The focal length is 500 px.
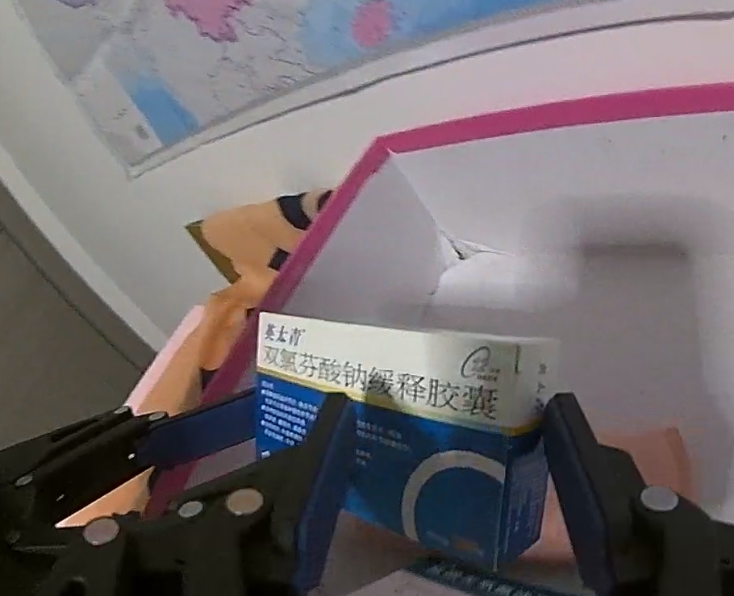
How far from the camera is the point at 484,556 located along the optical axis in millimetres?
112

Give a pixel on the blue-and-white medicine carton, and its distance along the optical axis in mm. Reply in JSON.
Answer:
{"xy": [409, 444], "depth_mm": 128}

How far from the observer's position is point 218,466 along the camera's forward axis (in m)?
0.212

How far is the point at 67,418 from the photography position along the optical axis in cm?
120.9

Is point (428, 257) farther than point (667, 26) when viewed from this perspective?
Yes

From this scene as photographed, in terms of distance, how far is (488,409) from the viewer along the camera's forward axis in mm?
113

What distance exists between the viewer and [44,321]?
3.846 feet

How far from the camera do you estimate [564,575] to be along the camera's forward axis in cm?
16.4

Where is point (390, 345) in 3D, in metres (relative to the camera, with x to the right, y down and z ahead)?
(0.006, 0.013, 0.137)

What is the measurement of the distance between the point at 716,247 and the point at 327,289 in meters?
0.208

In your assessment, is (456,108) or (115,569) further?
(456,108)

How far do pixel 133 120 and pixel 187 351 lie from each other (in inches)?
11.11

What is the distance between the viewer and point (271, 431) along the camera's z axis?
17.1 centimetres

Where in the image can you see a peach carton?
(643, 461)

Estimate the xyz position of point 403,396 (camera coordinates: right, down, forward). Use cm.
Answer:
(0.9, 2.6, 13.1)

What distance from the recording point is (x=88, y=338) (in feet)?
4.198

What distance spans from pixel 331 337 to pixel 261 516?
8.1 centimetres

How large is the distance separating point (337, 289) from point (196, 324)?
0.991ft

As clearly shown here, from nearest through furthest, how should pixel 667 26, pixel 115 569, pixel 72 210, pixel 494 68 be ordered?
pixel 115 569 → pixel 667 26 → pixel 494 68 → pixel 72 210
